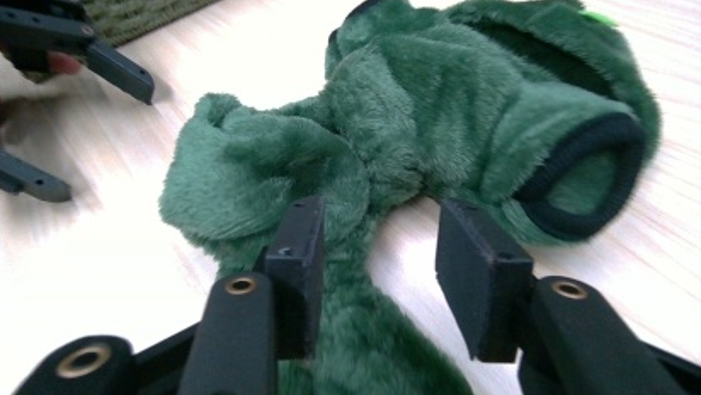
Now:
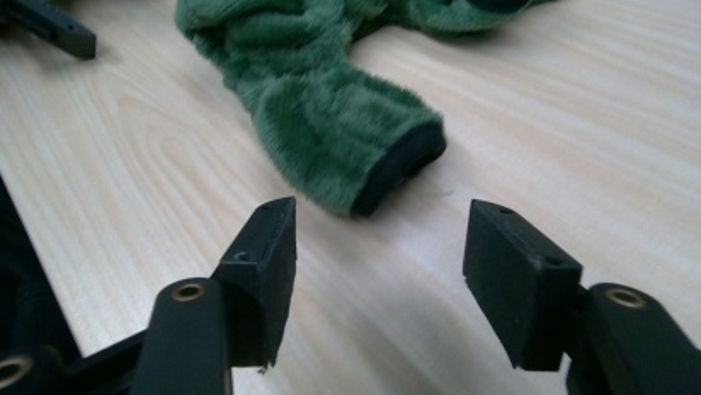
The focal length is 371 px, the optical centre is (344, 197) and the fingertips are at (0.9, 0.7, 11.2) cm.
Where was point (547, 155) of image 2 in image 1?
out of view
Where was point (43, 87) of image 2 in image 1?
[8, 225]
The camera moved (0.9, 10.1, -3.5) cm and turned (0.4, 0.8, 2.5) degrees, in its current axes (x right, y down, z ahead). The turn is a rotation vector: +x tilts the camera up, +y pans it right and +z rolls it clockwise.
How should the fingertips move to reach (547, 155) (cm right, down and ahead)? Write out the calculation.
Same point in image 1: out of view, so can't triangulate
Depth ≈ 15.4 cm
Right of the camera = (x - centre x) · depth / focal length = (547 - 344) · 15.4 / 371 = 8.4 cm
Down from the camera = (y - centre y) · depth / focal length = (155 - 197) · 15.4 / 371 = -1.7 cm
Offset = (right, down, depth) - fingertips = (8.4, -1.7, 15.4) - (0.9, 0.7, 11.2) = (7.5, -2.4, 4.2) cm
Between the fingers? no
